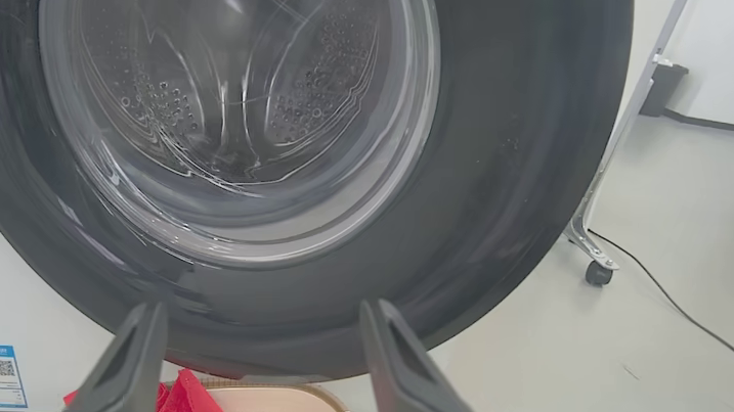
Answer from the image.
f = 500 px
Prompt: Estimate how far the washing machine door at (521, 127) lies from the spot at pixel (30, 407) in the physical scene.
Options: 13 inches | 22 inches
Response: 22 inches

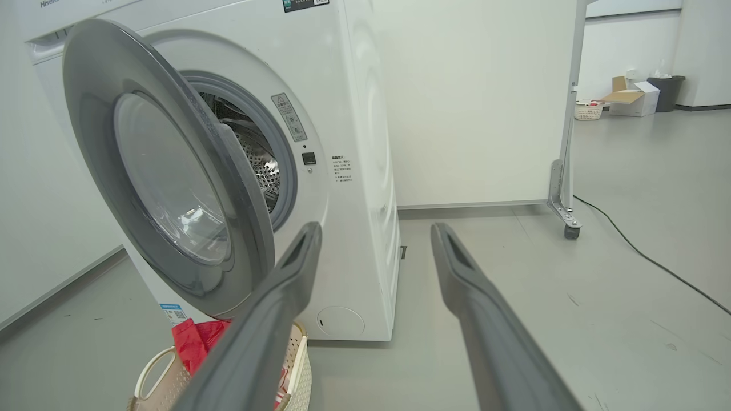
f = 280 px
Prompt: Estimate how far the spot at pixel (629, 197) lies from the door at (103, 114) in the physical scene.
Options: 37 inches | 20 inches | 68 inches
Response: 68 inches

